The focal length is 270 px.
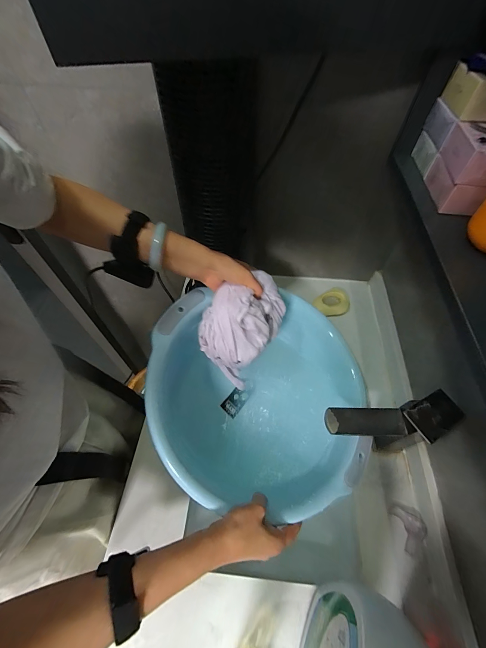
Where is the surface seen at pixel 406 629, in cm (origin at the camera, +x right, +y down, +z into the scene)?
(15.4, 28.7, 25.5)

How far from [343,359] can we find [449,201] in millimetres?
304

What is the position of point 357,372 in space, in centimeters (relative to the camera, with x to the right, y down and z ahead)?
(22.0, 9.4, 52.2)

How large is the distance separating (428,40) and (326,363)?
47.5 cm

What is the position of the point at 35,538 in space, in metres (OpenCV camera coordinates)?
(-0.242, 0.250, 0.317)

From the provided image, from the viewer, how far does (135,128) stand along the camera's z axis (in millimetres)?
475

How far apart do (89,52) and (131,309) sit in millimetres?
788

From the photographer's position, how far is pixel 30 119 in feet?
1.572

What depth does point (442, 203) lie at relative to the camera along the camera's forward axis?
331mm

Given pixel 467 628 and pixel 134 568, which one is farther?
pixel 467 628

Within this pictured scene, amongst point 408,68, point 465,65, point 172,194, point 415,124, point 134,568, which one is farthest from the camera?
point 172,194

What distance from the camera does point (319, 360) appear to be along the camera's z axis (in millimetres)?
547

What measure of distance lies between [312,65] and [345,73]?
0.110 metres

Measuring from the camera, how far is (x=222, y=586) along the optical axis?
39.3cm

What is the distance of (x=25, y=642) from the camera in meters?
0.212

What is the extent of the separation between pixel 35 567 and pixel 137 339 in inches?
31.85

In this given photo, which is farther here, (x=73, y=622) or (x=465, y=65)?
(x=465, y=65)

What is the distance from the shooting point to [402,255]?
2.068 feet

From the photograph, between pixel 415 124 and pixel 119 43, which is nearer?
pixel 119 43

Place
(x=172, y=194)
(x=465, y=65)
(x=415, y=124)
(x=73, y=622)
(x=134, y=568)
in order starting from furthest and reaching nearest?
(x=172, y=194), (x=415, y=124), (x=465, y=65), (x=134, y=568), (x=73, y=622)

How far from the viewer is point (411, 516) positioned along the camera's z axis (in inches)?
16.94

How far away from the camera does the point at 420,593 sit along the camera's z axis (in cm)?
39.9

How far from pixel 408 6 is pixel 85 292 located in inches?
35.94
